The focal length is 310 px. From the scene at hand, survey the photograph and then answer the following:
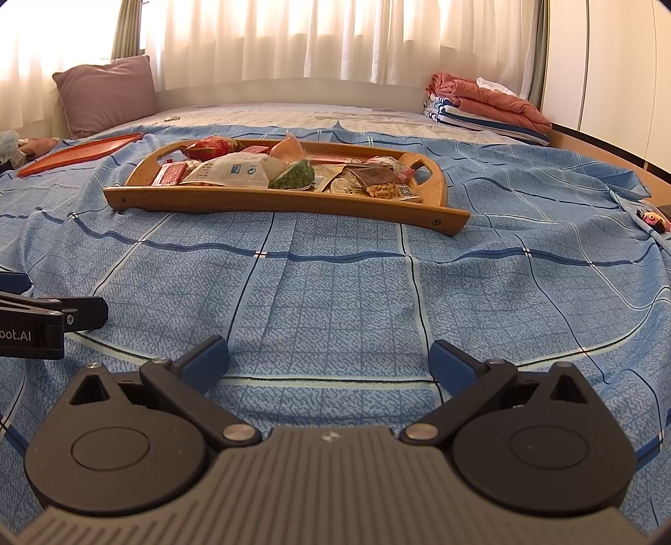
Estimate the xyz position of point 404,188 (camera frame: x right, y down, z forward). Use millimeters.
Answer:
(76, -82, 316)

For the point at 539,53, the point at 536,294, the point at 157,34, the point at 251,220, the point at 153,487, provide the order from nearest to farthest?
the point at 153,487 → the point at 536,294 → the point at 251,220 → the point at 539,53 → the point at 157,34

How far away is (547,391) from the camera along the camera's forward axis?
63 mm

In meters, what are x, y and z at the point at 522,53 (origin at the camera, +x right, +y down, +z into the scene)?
(1.065, -1.199, 1.197)

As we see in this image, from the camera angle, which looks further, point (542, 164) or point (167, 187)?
point (542, 164)

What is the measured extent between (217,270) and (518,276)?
219 mm

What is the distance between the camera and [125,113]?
1195 millimetres

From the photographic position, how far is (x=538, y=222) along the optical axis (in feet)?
1.029

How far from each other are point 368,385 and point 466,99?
52.00 inches

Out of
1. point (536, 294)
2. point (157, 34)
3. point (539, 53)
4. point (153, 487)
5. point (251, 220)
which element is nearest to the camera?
point (153, 487)

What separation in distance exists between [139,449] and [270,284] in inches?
5.95

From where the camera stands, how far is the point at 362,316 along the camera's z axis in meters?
0.172

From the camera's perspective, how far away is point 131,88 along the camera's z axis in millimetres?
1182

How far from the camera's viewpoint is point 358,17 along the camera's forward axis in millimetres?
1200

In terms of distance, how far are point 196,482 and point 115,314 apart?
0.154 metres

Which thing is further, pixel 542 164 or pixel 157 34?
pixel 157 34

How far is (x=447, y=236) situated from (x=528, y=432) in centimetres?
23.9

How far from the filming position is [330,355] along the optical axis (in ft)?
0.484

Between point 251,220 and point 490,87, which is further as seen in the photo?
point 490,87

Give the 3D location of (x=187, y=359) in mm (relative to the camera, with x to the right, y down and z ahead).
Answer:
(-51, 32, 98)

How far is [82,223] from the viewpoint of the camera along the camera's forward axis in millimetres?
235

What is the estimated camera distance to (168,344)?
14.1 cm

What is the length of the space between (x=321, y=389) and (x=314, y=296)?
6.7 cm
